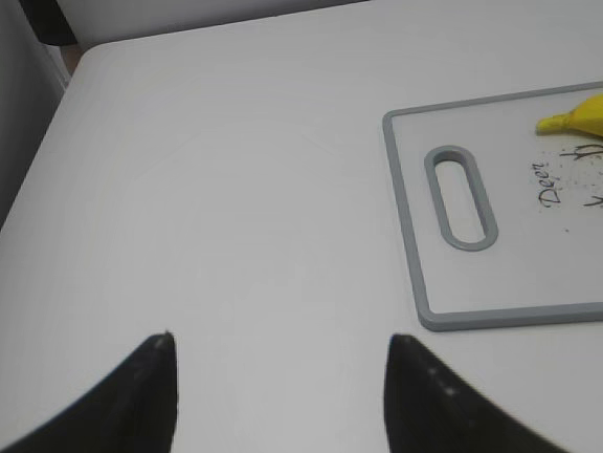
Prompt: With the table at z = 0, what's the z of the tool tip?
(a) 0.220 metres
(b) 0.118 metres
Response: (a)

